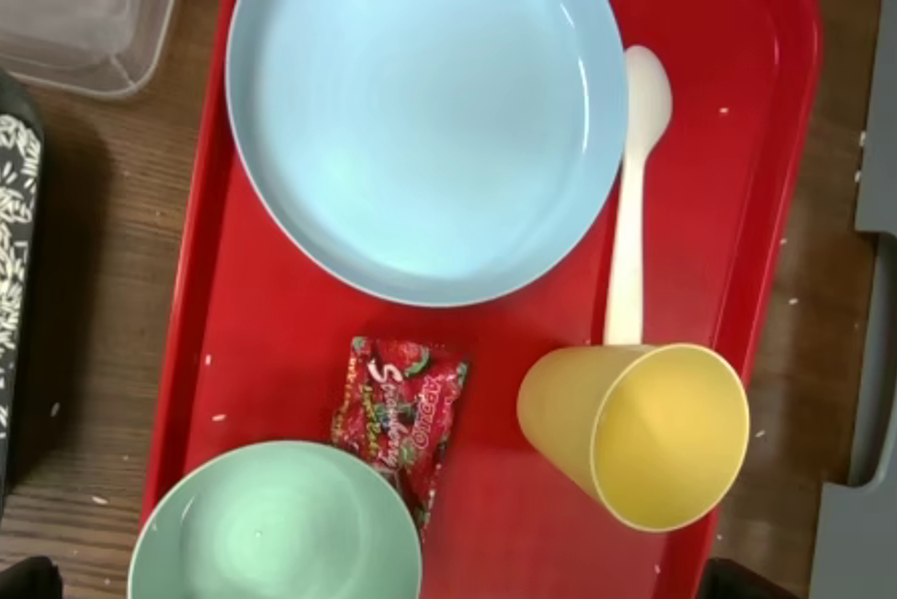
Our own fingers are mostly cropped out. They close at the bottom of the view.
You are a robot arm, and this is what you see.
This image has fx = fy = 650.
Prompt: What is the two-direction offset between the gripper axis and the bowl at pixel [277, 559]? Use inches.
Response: left by 2.0 inches, down by 5.8 inches

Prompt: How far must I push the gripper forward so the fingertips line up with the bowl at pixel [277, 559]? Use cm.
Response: 16.5 centimetres

